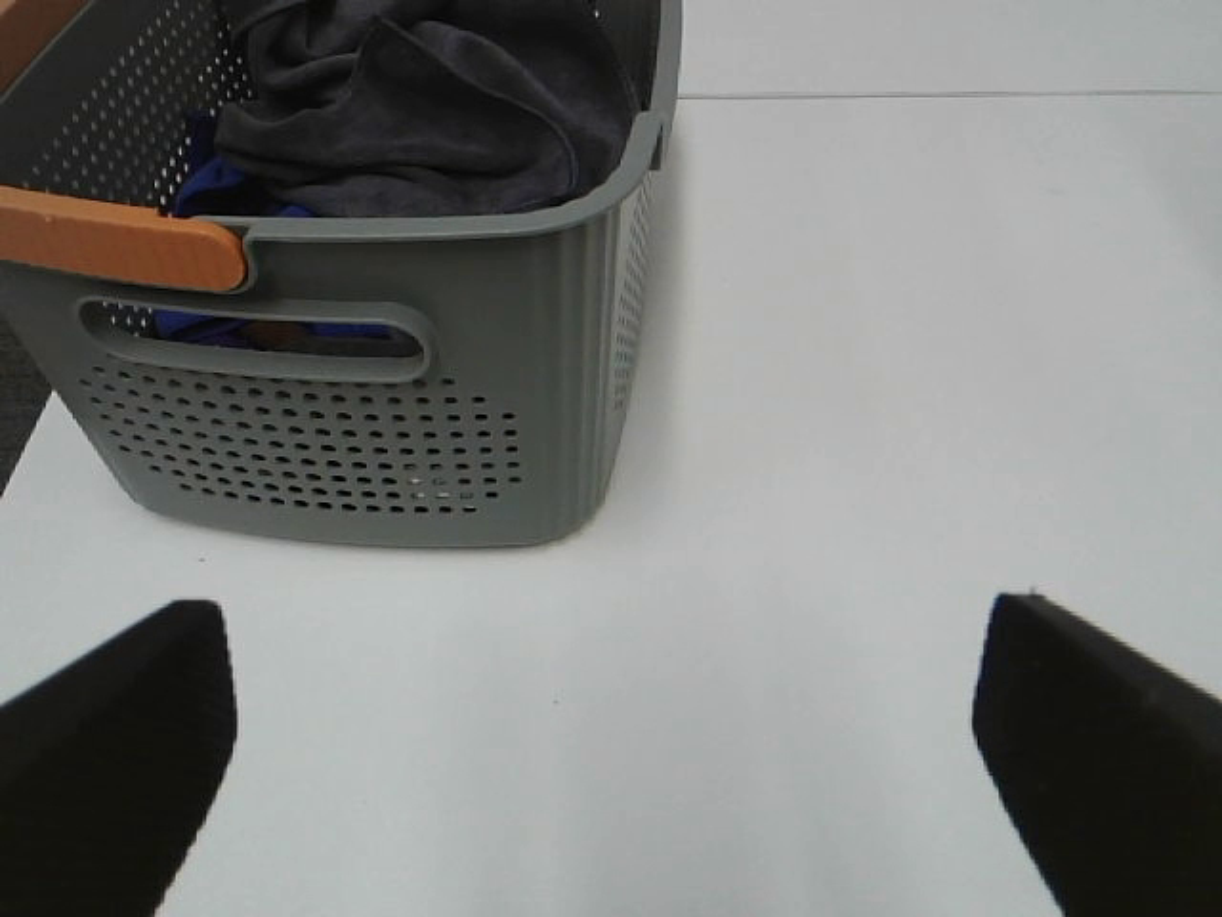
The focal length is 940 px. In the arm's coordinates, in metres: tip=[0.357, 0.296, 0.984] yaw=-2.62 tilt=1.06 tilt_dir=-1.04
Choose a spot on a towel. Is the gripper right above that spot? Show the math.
Towel: pixel (440, 115)
Spot straight below the gripper: below the picture
Gap right in the picture ≈ -0.083 m
Gap up in the picture ≈ 0.374 m
Picture right, in the arm's axes = (cos(yaw), sin(yaw)) = (cos(-2.62), sin(-2.62)) = (-0.867, -0.498)
Picture up, in the arm's axes = (-sin(yaw), cos(yaw)) = (0.498, -0.867)
Move = gap right · picture right + gap up · picture up = -0.083 · (-0.867, -0.498) + 0.374 · (0.498, -0.867) = (0.258, -0.283) m
Target = tip + move = (0.357, 0.296) + (0.258, -0.283) = (0.615, 0.013) m
Distance to move = √(0.258² + (-0.283)²) = 0.383 m
Lined up (within 0.02 m)? 0.383 ≥ 0.02, so no
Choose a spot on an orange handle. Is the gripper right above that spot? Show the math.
Orange handle: pixel (115, 241)
Spot straight below the gripper: below the picture
Gap right in the picture ≈ -0.146 m
Gap up in the picture ≈ 0.170 m
Picture right, in the arm's axes = (cos(yaw), sin(yaw)) = (cos(-2.62), sin(-2.62)) = (-0.867, -0.498)
Picture up, in the arm's axes = (-sin(yaw), cos(yaw)) = (0.498, -0.867)
Move = gap right · picture right + gap up · picture up = -0.146 · (-0.867, -0.498) + 0.170 · (0.498, -0.867) = (0.211, -0.075) m
Target = tip + move = (0.357, 0.296) + (0.211, -0.075) = (0.568, 0.221) m
Distance to move = √(0.211² + (-0.075)²) = 0.224 m
Lined up (within 0.02 m)? 0.224 ≥ 0.02, so no
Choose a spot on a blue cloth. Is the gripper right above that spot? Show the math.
Blue cloth: pixel (220, 190)
Spot straight below the gripper: below the picture
Gap right in the picture ≈ -0.198 m
Gap up in the picture ≈ 0.352 m
Picture right, in the arm's axes = (cos(yaw), sin(yaw)) = (cos(-2.62), sin(-2.62)) = (-0.867, -0.498)
Picture up, in the arm's axes = (-sin(yaw), cos(yaw)) = (0.498, -0.867)
Move = gap right · picture right + gap up · picture up = -0.198 · (-0.867, -0.498) + 0.352 · (0.498, -0.867) = (0.347, -0.207) m
Target = tip + move = (0.357, 0.296) + (0.347, -0.207) = (0.704, 0.089) m
Distance to move = √(0.347² + (-0.207)²) = 0.404 m
Lined up (within 0.02 m)? 0.404 ≥ 0.02, so no
